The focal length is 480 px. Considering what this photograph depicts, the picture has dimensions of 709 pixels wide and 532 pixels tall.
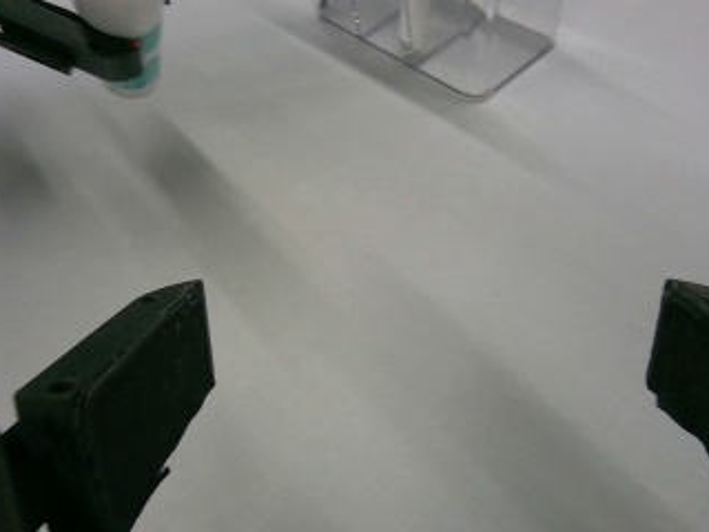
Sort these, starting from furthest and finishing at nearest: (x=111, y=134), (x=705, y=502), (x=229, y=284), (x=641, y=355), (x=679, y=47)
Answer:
(x=111, y=134) → (x=679, y=47) → (x=229, y=284) → (x=641, y=355) → (x=705, y=502)

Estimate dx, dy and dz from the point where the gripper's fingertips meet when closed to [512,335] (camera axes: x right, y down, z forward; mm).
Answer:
(37, 15, 46)

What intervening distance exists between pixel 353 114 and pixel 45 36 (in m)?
0.122

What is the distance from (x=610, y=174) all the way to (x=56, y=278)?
23.4 cm

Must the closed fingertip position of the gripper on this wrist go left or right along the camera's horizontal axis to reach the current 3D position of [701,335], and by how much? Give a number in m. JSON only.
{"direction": "right", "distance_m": 0.041}

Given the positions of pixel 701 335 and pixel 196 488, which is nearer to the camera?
pixel 701 335

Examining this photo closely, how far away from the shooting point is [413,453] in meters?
0.145

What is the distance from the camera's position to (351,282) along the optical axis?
0.181m

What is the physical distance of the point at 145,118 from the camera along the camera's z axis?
0.261 metres

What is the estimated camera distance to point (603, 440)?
136 millimetres

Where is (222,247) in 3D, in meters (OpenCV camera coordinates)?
(-0.054, -0.008, 0.202)

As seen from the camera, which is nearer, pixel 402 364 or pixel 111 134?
pixel 402 364

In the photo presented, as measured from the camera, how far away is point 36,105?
287mm

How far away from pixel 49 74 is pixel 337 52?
0.182m

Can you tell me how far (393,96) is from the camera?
0.766 ft

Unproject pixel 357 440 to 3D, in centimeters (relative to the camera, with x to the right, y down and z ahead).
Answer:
(0.1, 5.4, 15.0)

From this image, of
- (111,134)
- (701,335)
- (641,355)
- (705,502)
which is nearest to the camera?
(701,335)

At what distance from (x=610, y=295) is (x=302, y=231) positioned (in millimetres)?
118

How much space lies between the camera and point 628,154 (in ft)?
0.618

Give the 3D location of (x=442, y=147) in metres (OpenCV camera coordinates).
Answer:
(0.039, -0.052, 0.209)

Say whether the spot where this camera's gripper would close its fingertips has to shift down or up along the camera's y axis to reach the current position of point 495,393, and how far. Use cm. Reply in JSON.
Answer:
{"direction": "down", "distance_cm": 3.2}

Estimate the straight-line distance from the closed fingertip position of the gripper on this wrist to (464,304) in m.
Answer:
0.060

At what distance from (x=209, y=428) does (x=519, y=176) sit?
150mm

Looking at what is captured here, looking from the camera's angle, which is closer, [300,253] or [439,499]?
[439,499]

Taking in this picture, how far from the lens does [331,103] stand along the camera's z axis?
0.785ft

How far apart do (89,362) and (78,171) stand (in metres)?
0.215

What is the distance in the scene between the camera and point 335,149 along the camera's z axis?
221 mm
